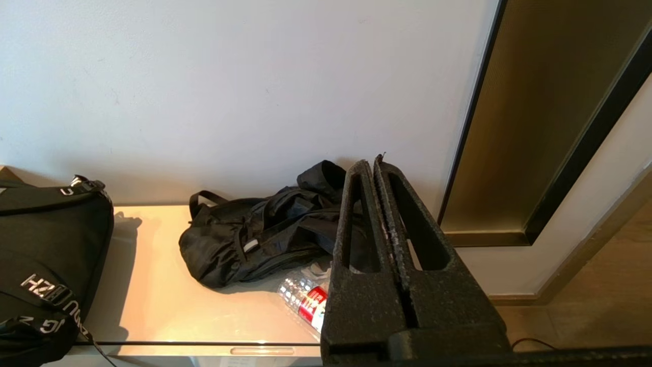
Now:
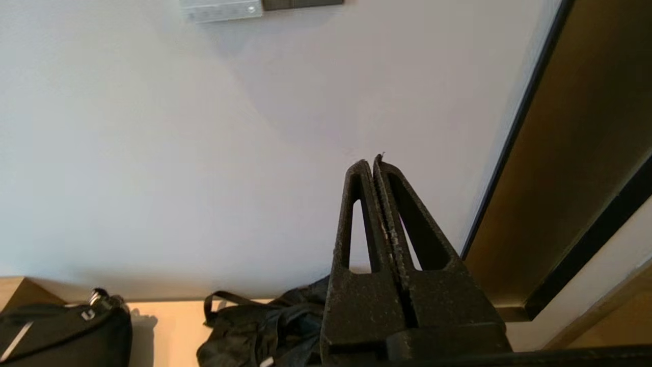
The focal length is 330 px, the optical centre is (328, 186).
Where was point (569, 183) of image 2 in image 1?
[579, 45]
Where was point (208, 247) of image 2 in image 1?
[194, 126]
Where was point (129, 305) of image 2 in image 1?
[114, 207]
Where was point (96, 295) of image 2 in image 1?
[76, 179]
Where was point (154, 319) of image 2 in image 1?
[138, 220]
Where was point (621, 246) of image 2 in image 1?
[630, 142]
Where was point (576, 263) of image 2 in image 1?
[581, 166]
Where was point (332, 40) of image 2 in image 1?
out of view
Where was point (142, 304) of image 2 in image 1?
[127, 207]
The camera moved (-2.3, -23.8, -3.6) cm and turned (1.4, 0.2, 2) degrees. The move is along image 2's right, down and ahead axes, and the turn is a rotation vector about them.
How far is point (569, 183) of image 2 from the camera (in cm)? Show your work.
Same point in image 1: (579, 45)
Lens distortion: small
Corrected for the turn = (579, 45) rotated by (-1.4, -0.2, -2) degrees = (570, 46)
Parallax in y = 46 - 183 = -137 px
Pixels from centre = 46 - 186 = -140 px
Depth = (focal length * move down - pixels from centre * move ahead) / parallax = (330 * (-23.8) - (-140) * (-3.6)) / (-137) = (-7854 - 504) / (-137) = -8358 / (-137) = 61.0 cm
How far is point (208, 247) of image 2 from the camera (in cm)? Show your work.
Same point in image 1: (194, 126)
Lens distortion: small
Corrected for the turn = (194, 126) rotated by (-1.4, -0.2, -2) degrees = (191, 139)
Parallax in y = 139 - 247 = -108 px
Pixels from centre = 139 - 186 = -47 px
Depth = (focal length * move down - pixels from centre * move ahead) / parallax = (330 * (-23.8) - (-47) * (-3.6)) / (-108) = (-7854 - 169.2) / (-108) = -8023.2 / (-108) = 74.3 cm
